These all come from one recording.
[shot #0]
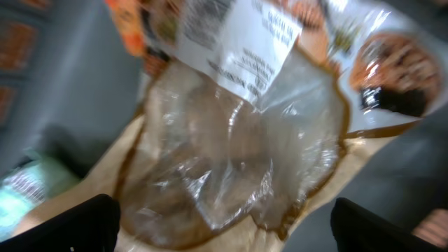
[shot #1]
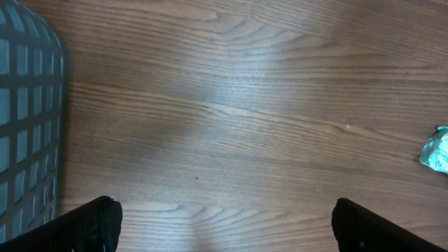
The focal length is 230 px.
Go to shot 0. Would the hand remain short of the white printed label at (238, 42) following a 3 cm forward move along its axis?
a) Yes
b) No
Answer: a
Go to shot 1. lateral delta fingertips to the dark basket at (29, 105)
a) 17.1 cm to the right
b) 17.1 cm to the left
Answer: b
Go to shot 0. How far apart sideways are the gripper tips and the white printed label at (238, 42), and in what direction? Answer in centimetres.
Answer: 0.7 cm to the right
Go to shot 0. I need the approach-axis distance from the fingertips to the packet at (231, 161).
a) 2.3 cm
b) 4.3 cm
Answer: b
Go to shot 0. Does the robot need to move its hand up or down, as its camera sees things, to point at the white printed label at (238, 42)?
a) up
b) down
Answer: a
